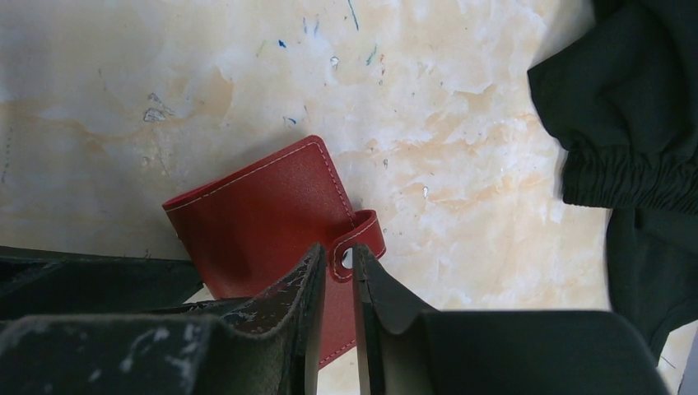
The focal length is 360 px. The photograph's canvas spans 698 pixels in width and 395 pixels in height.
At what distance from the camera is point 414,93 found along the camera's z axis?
189 mm

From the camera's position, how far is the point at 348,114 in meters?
0.179

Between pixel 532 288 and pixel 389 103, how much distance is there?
0.166 meters

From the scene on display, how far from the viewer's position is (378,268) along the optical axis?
0.112m

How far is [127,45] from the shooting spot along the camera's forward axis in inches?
5.61

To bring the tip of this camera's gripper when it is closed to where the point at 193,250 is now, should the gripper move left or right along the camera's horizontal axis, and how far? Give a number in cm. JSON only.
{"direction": "left", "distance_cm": 6.1}

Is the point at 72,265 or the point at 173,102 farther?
the point at 173,102

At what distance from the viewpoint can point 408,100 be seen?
0.188 m

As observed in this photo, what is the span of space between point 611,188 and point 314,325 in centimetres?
21.8

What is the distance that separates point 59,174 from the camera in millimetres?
143

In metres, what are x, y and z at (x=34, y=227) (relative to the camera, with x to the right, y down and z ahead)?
(-0.128, 0.011, 0.143)

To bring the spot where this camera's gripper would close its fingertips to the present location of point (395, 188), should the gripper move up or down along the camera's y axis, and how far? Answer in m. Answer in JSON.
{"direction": "up", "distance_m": 0.027}

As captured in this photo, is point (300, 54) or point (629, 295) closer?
point (300, 54)

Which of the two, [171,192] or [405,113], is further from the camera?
[405,113]

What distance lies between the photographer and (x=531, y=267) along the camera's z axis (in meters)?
0.242

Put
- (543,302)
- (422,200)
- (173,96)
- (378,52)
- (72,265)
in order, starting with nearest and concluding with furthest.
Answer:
(72,265), (173,96), (378,52), (422,200), (543,302)

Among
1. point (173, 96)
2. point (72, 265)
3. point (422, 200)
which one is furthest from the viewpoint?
point (422, 200)

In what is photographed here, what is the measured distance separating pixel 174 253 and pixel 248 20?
10.9cm

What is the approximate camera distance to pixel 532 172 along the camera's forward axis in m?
0.227

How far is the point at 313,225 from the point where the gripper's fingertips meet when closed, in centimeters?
1.9

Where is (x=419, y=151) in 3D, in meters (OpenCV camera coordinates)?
(0.039, -0.027, 0.196)

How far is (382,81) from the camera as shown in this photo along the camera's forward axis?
181 millimetres

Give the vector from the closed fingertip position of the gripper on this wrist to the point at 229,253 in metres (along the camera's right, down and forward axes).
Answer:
(-0.047, 0.002, 0.002)

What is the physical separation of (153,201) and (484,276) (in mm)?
194

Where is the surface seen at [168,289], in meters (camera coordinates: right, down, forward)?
(-0.078, 0.039, 0.153)

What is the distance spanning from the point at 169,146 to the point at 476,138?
163 mm

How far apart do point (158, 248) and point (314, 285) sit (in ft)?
0.313
